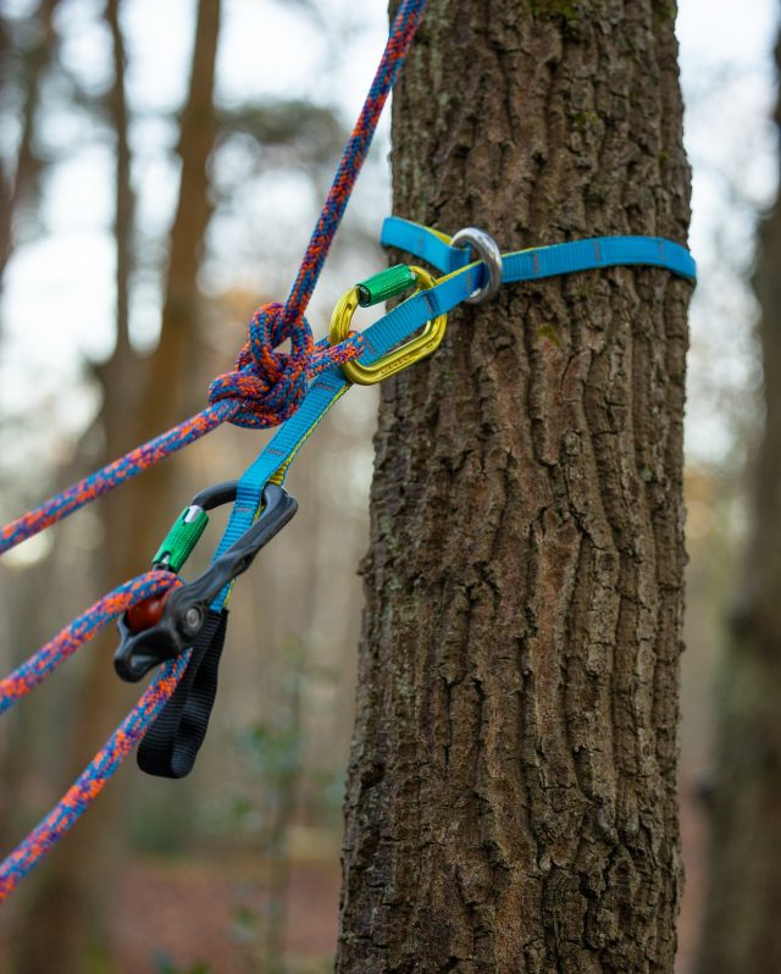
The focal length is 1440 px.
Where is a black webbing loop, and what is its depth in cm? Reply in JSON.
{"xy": [186, 708], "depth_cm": 107.3}
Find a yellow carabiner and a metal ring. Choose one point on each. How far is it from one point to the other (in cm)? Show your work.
Yellow carabiner: at (397, 353), depth ≈ 120.5 cm
Metal ring: at (487, 259), depth ≈ 125.1 cm
Gap across the image ≈ 11.7 cm
Depth gap = 125.1 - 120.5 = 4.6 cm
Distance = √(gap across the image² + depth gap²) = √(11.7² + 4.6²) = 12.6 cm
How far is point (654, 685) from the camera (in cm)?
127.1
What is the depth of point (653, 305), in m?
1.324
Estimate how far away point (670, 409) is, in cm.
133.4
